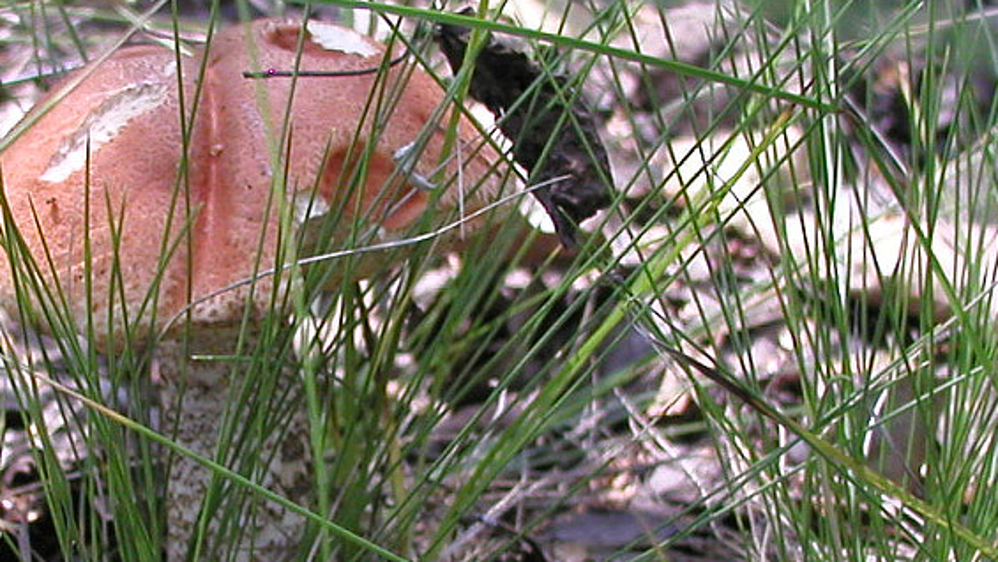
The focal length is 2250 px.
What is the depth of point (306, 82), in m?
0.304
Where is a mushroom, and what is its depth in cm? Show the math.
Location: (228, 234)
Opposite edges: (133, 352), (382, 46)
Span in the image = sqrt((382 - 133)^2 + (352 - 46)^2) = 395 px
Actual span ≈ 5.2 cm
Distance from the camera = focal length * actual span / span in the image = 2250 * 5.2 / 395 = 29.6 cm
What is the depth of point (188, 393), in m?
0.332
